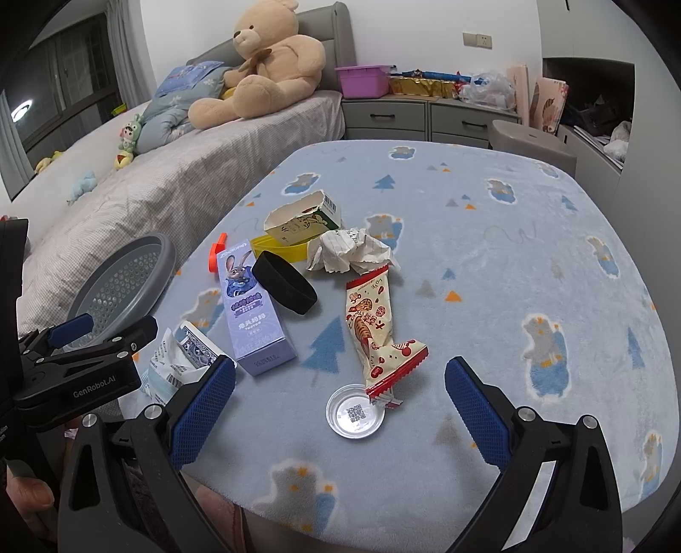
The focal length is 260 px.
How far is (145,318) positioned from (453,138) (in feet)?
4.558

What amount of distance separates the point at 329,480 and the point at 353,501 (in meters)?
0.023

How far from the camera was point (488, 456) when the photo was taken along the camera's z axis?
6.3 centimetres

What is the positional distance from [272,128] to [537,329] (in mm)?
960

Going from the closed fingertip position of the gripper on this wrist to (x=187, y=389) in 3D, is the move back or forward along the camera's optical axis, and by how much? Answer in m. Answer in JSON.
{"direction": "back", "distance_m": 0.051}

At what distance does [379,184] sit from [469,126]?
1024 mm

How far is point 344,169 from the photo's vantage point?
1.501ft

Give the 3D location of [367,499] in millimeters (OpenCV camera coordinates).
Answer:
(17, 141, 128)

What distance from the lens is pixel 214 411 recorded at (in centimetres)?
8.6

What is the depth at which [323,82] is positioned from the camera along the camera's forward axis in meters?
1.162

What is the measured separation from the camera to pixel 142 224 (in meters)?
0.478

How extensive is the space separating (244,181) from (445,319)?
0.760 m

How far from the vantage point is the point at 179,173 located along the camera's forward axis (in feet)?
1.783

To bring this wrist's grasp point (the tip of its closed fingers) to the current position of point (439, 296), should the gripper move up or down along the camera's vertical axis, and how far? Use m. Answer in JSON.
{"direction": "up", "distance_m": 0.026}

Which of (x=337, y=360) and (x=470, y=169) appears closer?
(x=337, y=360)

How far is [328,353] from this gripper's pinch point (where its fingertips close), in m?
0.084

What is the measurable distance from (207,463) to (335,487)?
0.335ft

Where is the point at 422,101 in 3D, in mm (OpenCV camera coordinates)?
(398, -901, 1008)

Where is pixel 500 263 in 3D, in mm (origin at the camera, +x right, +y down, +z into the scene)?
(177, -24, 251)

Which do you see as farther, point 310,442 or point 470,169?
point 470,169

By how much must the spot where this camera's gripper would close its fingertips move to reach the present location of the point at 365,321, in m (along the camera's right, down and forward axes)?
(0.018, -0.008, 0.069)

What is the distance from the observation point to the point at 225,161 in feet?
2.184

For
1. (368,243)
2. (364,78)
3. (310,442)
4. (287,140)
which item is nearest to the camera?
(310,442)

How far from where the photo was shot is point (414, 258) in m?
0.272

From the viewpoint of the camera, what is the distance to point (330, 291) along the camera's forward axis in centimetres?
25.6

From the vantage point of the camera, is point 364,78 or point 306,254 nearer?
point 306,254

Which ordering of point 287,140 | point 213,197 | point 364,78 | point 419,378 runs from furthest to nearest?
point 364,78, point 287,140, point 213,197, point 419,378
